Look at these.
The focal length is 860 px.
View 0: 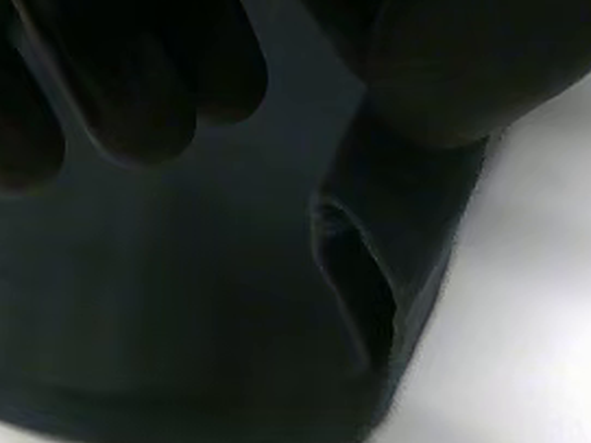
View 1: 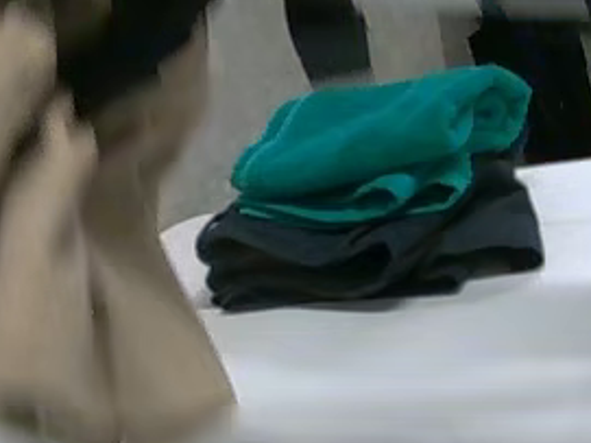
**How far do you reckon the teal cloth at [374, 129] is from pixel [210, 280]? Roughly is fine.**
190 mm

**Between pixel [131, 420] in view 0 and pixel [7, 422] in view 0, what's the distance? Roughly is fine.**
43 mm

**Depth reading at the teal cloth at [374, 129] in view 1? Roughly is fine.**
620 mm

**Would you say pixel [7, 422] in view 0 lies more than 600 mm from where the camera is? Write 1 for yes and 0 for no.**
0

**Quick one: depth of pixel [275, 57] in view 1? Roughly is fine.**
1236 mm

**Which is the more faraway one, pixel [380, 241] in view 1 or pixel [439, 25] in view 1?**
pixel [439, 25] in view 1

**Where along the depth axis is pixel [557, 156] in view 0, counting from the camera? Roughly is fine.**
267 mm

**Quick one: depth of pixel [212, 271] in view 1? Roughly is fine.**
699 mm

